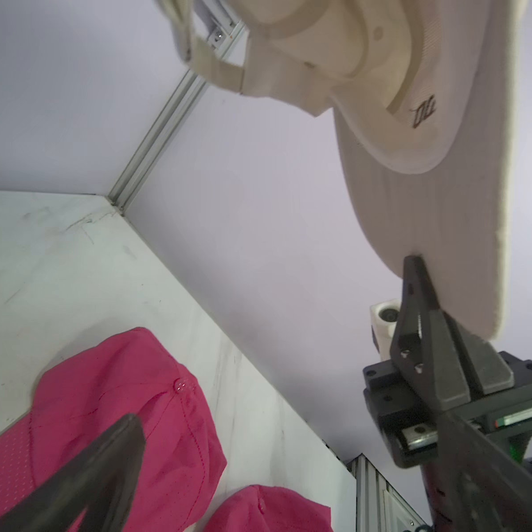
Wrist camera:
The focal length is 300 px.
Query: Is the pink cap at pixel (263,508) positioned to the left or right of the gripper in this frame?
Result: left
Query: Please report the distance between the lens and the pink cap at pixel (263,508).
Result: 357 millimeters
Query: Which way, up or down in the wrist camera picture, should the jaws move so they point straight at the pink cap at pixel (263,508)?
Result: down
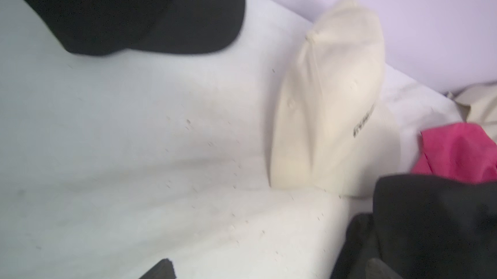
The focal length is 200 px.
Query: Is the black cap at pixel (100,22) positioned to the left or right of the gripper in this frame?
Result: left
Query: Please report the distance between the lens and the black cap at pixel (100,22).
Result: 167 millimeters
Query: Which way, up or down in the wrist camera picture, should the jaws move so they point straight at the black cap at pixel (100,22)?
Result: up
